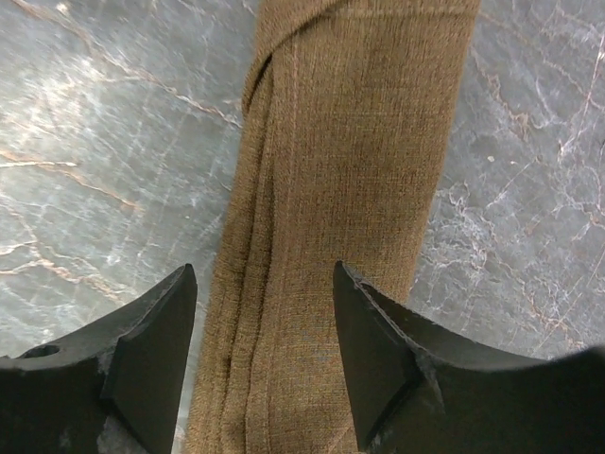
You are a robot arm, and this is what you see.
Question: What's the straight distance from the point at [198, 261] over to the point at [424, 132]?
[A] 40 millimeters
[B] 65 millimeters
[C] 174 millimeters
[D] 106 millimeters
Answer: [D]

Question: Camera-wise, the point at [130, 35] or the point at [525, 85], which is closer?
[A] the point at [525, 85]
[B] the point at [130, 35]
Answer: [B]

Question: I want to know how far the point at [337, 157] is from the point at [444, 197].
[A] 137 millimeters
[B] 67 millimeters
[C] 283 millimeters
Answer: [B]

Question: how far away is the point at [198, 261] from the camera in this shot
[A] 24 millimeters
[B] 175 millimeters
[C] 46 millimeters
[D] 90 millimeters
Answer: [B]

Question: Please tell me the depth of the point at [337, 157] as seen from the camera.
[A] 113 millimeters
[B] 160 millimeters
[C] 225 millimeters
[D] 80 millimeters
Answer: [B]

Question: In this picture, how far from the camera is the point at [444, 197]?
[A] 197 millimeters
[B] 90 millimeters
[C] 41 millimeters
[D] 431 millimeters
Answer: [A]

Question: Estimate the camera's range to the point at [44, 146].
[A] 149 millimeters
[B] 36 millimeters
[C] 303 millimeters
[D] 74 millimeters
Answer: [A]

